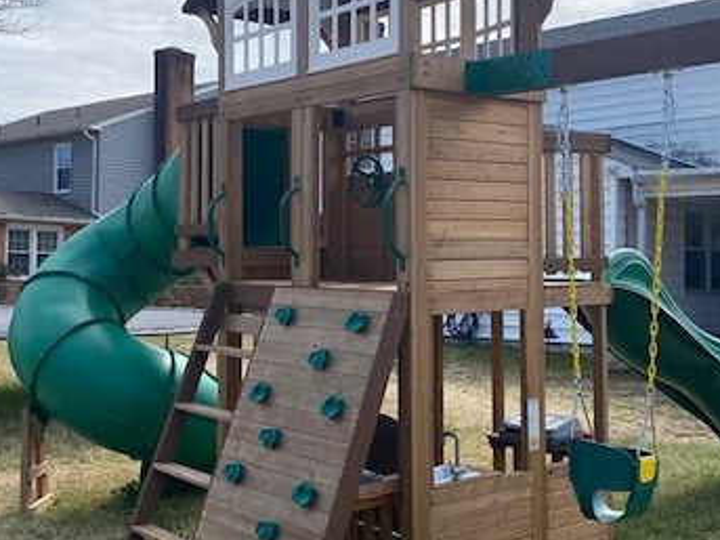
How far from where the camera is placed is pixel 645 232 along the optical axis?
15.0 m

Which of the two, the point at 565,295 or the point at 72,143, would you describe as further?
the point at 72,143

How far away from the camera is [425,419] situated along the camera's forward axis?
4592 millimetres

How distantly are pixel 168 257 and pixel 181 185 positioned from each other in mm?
1309

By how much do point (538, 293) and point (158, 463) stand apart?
2328mm

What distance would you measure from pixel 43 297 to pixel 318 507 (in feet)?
12.2

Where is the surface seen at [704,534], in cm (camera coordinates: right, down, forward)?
(217, 167, 602)

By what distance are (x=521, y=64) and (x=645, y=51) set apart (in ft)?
2.01

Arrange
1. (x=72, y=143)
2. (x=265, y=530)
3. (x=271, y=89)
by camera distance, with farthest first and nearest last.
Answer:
(x=72, y=143) > (x=271, y=89) > (x=265, y=530)

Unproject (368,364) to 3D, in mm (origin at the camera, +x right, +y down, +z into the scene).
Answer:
(39, 443, 4467)

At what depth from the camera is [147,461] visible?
670 cm

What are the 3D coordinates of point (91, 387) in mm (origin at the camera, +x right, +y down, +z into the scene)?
(-1841, 804, 6516)

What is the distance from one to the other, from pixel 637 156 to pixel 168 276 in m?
10.1

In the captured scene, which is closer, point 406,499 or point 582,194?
point 406,499

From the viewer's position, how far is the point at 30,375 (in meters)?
6.80

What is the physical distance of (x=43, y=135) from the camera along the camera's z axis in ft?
89.6

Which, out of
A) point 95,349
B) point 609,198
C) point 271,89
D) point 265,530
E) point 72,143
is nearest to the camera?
point 265,530

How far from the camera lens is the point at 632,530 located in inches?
241

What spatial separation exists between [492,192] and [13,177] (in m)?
26.3

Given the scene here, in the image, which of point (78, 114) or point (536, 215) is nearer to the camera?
point (536, 215)

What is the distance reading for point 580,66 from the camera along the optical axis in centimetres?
423

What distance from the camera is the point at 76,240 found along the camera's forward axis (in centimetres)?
778

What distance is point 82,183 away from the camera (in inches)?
1043
